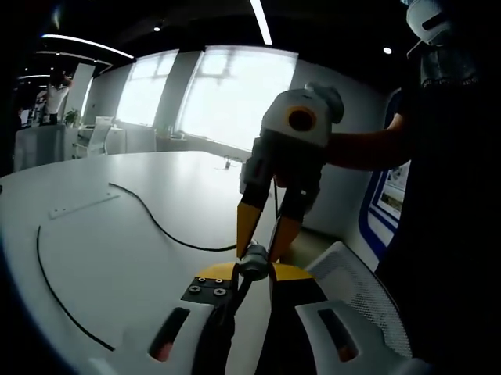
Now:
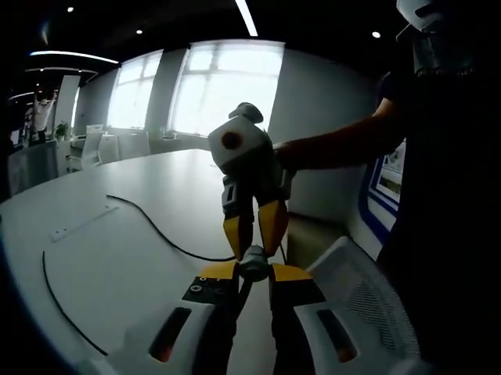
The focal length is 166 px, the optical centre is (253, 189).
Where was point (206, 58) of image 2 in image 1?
[219, 62]
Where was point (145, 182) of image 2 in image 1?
[148, 176]
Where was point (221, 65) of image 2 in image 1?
[234, 70]
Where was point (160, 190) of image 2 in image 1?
[163, 185]
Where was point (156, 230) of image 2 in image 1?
[154, 221]
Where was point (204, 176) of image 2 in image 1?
[208, 179]
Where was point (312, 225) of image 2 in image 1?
[311, 237]
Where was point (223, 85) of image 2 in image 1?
[234, 91]
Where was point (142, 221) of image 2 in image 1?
[141, 211]
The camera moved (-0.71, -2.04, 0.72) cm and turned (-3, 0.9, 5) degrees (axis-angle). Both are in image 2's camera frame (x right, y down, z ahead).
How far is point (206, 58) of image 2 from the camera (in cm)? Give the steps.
In image 1: (219, 62)
Lens distortion: too large to triangulate
Depth by eye ≈ 222.5 cm
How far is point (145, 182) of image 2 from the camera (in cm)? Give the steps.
In image 1: (148, 176)
Lens distortion: too large to triangulate
Depth by eye ≈ 69.7 cm
